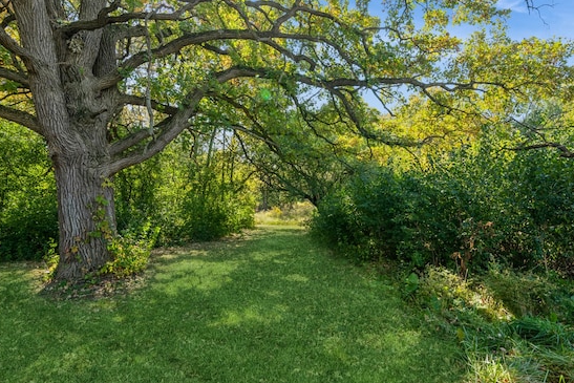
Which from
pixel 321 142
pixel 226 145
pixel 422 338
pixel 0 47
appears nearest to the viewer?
pixel 422 338

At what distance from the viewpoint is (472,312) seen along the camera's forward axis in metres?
3.35

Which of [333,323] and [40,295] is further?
[40,295]

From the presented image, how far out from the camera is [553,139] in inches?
180

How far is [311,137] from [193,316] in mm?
4593

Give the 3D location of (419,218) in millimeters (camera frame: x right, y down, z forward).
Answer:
(2104, 432, 4930)

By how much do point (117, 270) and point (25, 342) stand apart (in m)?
2.00

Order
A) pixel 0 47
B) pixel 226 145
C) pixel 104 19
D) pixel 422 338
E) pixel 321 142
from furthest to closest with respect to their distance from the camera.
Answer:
pixel 226 145, pixel 321 142, pixel 0 47, pixel 104 19, pixel 422 338

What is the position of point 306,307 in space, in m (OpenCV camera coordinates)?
(0.27, 1.50, 4.10)

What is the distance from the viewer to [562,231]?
406 centimetres

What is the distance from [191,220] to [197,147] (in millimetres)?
2067

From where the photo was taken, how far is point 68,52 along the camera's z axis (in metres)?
5.22

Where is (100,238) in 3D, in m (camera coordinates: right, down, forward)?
(-2.97, 0.75, 5.24)

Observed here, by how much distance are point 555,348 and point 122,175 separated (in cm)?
877

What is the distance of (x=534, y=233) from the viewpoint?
4191 mm

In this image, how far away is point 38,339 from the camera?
3465 mm

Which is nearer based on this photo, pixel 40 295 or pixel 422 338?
pixel 422 338

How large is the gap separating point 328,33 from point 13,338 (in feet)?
21.8

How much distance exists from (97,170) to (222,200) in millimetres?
4752

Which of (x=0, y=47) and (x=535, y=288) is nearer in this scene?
(x=535, y=288)

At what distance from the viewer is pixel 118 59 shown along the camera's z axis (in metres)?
6.22

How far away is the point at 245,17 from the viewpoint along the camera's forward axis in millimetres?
4703

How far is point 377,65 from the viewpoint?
566cm
